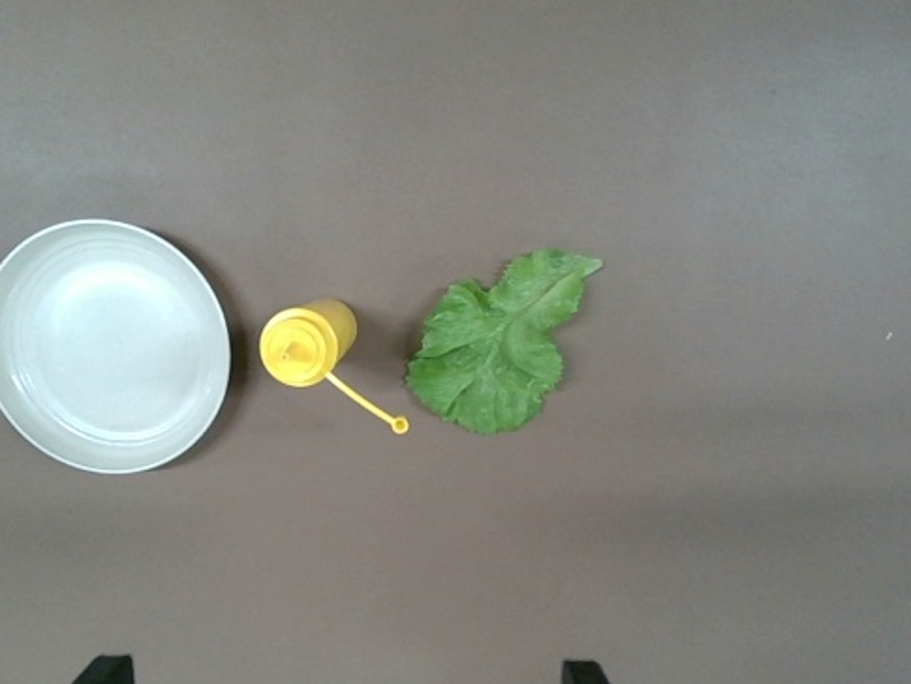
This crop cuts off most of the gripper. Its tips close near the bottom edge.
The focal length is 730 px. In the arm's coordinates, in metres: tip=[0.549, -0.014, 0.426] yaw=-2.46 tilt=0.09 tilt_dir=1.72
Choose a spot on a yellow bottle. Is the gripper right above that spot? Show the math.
Yellow bottle: pixel (308, 339)
Spot straight below the gripper: (407, 385)
Offset right in the picture ≈ -0.054 m
Offset up in the picture ≈ 0.051 m
Picture right, in the arm's axes = (cos(yaw), sin(yaw)) = (cos(-2.46), sin(-2.46)) = (-0.777, -0.630)
Picture up, in the arm's axes = (-sin(yaw), cos(yaw)) = (0.630, -0.777)
Move = offset right × picture right + offset up × picture up = -0.054 × (-0.777, -0.630) + 0.051 × (0.630, -0.777) = (0.074, -0.006) m
New position = tip + move = (0.549, -0.014) + (0.074, -0.006) = (0.623, -0.020) m
Distance to move = √(0.074² + (-0.006)²) = 0.074 m
Lined up (within 0.02 m)? 0.074 ≥ 0.02, so no
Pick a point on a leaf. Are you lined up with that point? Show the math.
Leaf: pixel (483, 371)
Spot straight below the gripper: (407, 385)
Offset right in the picture ≈ 0.060 m
Offset up in the picture ≈ 0.011 m
Picture right, in the arm's axes = (cos(yaw), sin(yaw)) = (cos(-2.46), sin(-2.46)) = (-0.777, -0.630)
Picture up, in the arm's axes = (-sin(yaw), cos(yaw)) = (0.630, -0.777)
Move = offset right × picture right + offset up × picture up = 0.060 × (-0.777, -0.630) + 0.011 × (0.630, -0.777) = (-0.040, -0.046) m
New position = tip + move = (0.549, -0.014) + (-0.040, -0.046) = (0.509, -0.060) m
Distance to move = √((-0.040)² + (-0.046)²) = 0.061 m
Lined up (within 0.02 m)? 0.061 ≥ 0.02, so no
